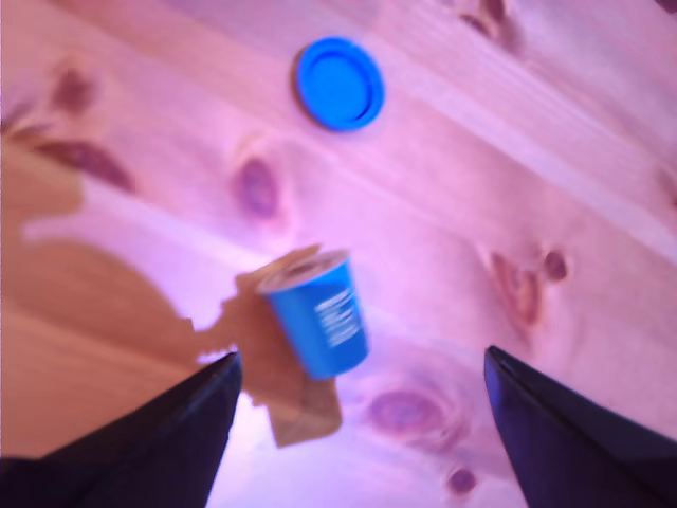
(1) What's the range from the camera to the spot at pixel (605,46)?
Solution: Somewhere near 26.2 cm.
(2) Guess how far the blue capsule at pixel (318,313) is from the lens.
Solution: Maybe 15.5 cm.
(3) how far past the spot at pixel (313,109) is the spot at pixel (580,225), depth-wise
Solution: I'd say 5.8 cm.
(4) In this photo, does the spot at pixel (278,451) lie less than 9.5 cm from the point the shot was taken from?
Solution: no
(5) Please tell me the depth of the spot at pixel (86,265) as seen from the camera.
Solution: Somewhere near 15.6 cm.
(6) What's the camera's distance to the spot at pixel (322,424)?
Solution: It's roughly 18.3 cm from the lens.
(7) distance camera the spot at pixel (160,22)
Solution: 17.1 cm from the camera.
